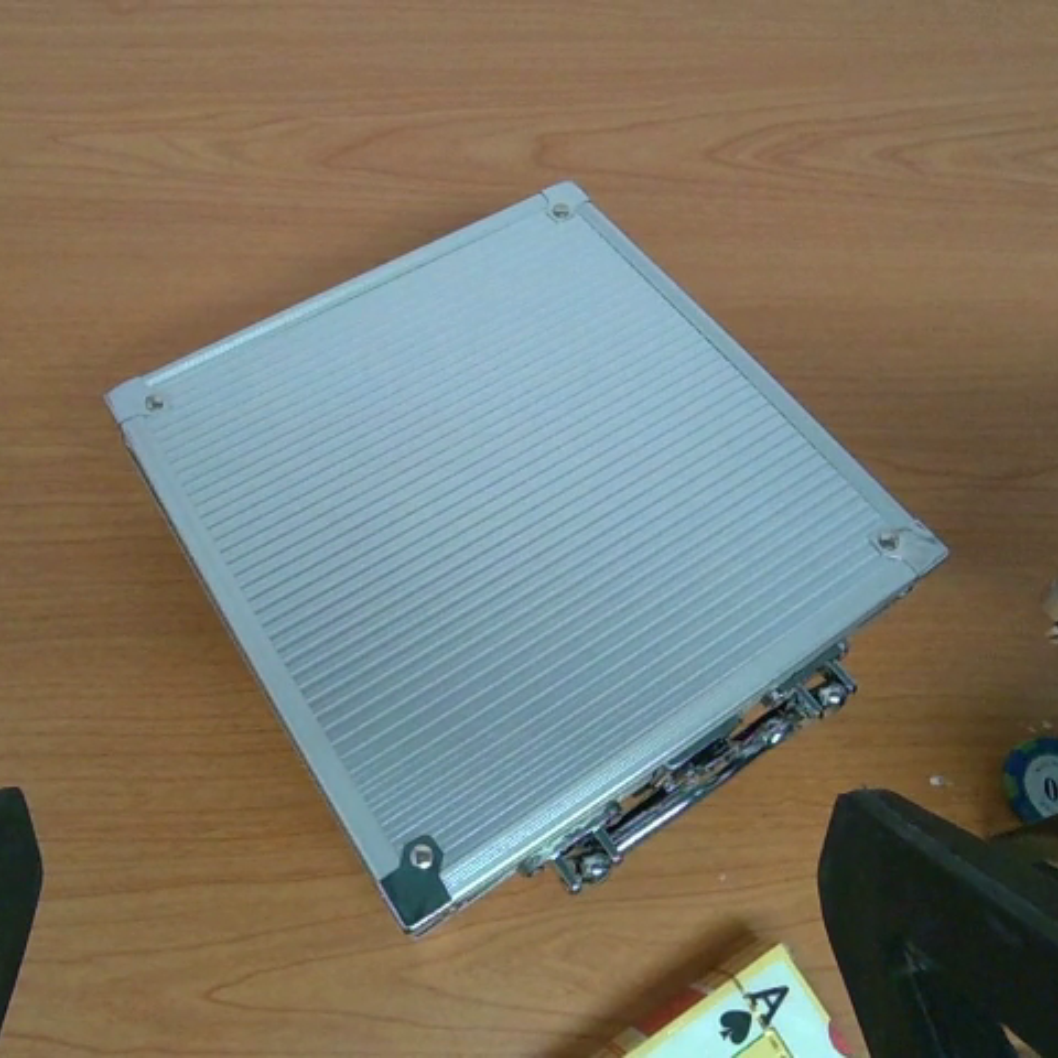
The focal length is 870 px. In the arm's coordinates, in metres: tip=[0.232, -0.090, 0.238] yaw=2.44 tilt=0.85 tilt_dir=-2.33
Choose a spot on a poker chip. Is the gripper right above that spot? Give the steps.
Poker chip: at (1052, 776)
Where the gripper would land: (392, 881)
Offset right in the picture ≈ 0.254 m
Offset up in the picture ≈ 0.038 m
Picture right, in the arm's axes = (cos(yaw), sin(yaw)) = (cos(2.44), sin(2.44)) = (-0.764, 0.645)
Picture up, in the arm's axes = (-sin(yaw), cos(yaw)) = (-0.645, -0.764)
Move = offset right × picture right + offset up × picture up = 0.254 × (-0.764, 0.645) + 0.038 × (-0.645, -0.764) = (-0.219, 0.135) m
New position = tip + move = (0.232, -0.090) + (-0.219, 0.135) = (0.013, 0.045) m
Distance to move = √((-0.219)² + 0.135²) = 0.257 m
Lined up (within 0.02 m)? 0.257 ≥ 0.02, so no
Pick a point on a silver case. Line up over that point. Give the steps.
Silver case: at (508, 523)
Where the gripper would land: (392, 881)
Offset right in the picture ≈ 0.036 m
Offset up in the picture ≈ 0.108 m
Picture right, in the arm's axes = (cos(yaw), sin(yaw)) = (cos(2.44), sin(2.44)) = (-0.764, 0.645)
Picture up, in the arm's axes = (-sin(yaw), cos(yaw)) = (-0.645, -0.764)
Move = offset right × picture right + offset up × picture up = 0.036 × (-0.764, 0.645) + 0.108 × (-0.645, -0.764) = (-0.097, -0.059) m
New position = tip + move = (0.232, -0.090) + (-0.097, -0.059) = (0.135, -0.149) m
Distance to move = √((-0.097)² + (-0.059)²) = 0.114 m
Lined up before moving (within 0.02 m)? 0.114 ≥ 0.02, so no
